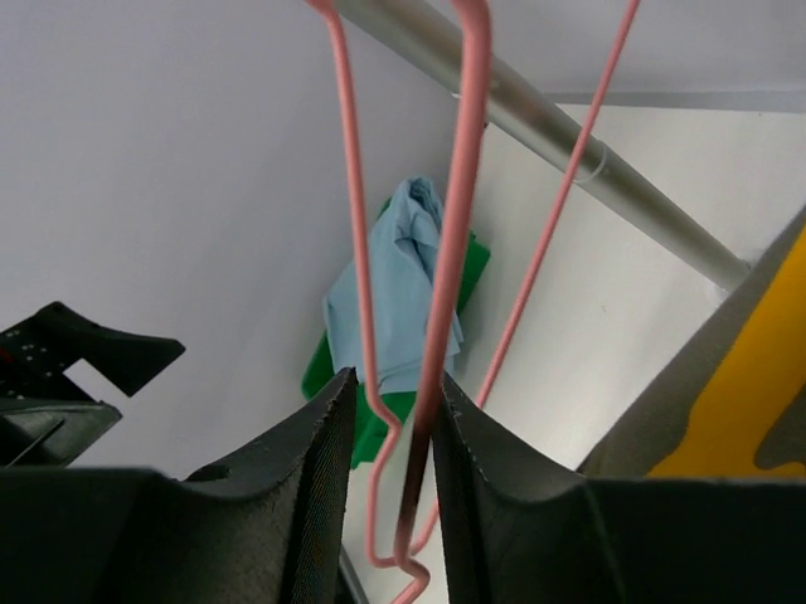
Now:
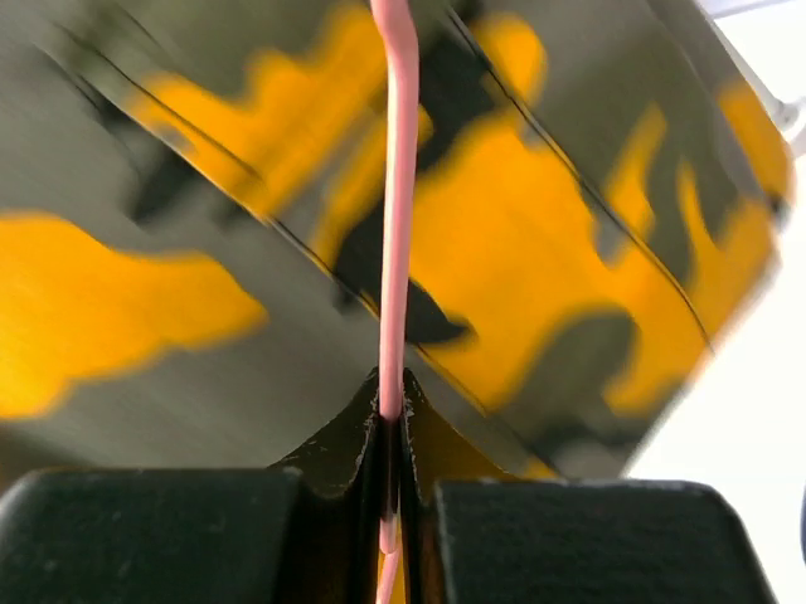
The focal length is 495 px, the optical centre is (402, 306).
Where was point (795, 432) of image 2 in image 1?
out of view
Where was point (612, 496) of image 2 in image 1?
on the gripper
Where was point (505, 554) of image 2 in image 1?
on the gripper
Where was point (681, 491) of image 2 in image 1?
on the gripper
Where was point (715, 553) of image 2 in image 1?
on the gripper
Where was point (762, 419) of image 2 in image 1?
out of view
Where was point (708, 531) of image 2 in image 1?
on the gripper
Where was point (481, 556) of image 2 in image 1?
on the gripper
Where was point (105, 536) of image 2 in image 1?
on the gripper
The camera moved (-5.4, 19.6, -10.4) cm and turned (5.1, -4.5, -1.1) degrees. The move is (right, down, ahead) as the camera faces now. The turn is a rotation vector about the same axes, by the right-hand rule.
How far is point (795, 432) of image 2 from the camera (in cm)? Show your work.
Same point in image 1: out of view, so can't triangulate
Depth ≈ 38.0 cm
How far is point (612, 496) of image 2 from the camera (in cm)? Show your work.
Same point in image 1: it moves with the camera, so can't triangulate
Depth ≈ 3.3 cm
